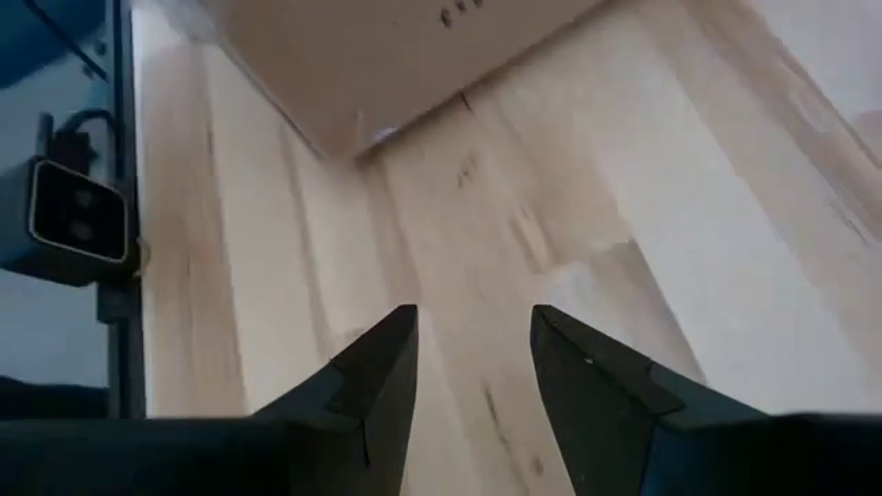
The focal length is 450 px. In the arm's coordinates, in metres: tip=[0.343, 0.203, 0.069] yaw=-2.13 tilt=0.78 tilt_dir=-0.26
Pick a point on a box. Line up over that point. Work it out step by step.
Box: pixel (356, 62)
Going straight down, the gripper lands at: (516, 363)
Gap right in the image ≈ -0.050 m
Gap up in the image ≈ 0.110 m
Image right, in the arm's axes = (cos(yaw), sin(yaw)) = (cos(-2.13), sin(-2.13)) = (-0.531, -0.848)
Image up, in the arm's axes = (-sin(yaw), cos(yaw)) = (0.848, -0.531)
Move = gap right × image right + gap up × image up = -0.050 × (-0.531, -0.848) + 0.110 × (0.848, -0.531) = (0.120, -0.016) m
New position = tip + move = (0.343, 0.203) + (0.120, -0.016) = (0.463, 0.187) m
Length of the move = √(0.120² + (-0.016)²) = 0.121 m
Lined up to begin with (within 0.02 m)? 0.121 ≥ 0.02, so no
